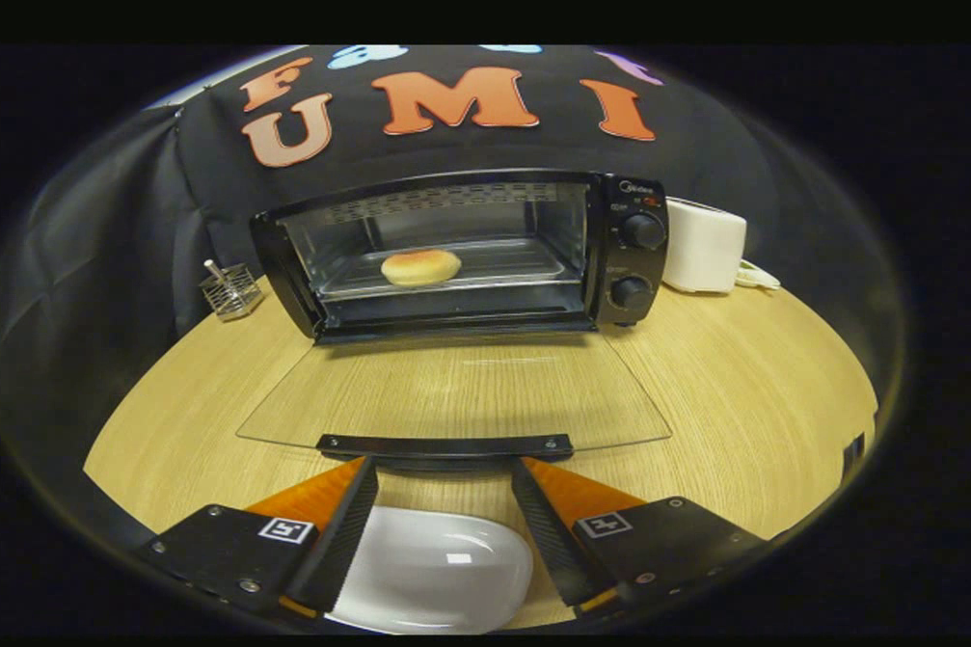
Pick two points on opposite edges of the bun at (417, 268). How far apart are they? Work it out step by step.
Physical span ~ 7.3 cm
Edge pixels: (381, 272), (461, 264)
Span in the image = sqrt((461 - 381)**2 + (272 - 264)**2) = 80 px
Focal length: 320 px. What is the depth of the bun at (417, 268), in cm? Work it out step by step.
Distance = focal length * physical span / span in the image = 320 * 7.3 / 80 = 29.2 cm
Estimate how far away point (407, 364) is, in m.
0.31
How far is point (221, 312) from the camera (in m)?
0.54
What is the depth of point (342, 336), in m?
0.33
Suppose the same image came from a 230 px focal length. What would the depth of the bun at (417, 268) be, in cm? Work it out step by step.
Distance = focal length * physical span / span in the image = 230 * 7.3 / 80 = 21.0 cm
